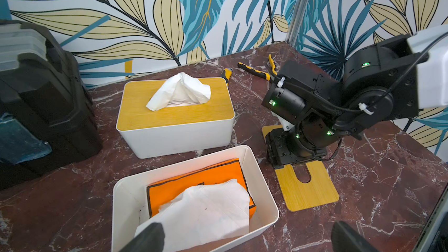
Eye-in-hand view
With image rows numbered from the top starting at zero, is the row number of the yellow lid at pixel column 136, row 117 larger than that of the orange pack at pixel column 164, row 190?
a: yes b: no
b
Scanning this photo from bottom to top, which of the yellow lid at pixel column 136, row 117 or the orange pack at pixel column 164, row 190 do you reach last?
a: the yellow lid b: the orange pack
a
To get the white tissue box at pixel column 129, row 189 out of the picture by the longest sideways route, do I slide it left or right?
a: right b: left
a
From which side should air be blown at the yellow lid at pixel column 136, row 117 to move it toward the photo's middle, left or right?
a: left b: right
a
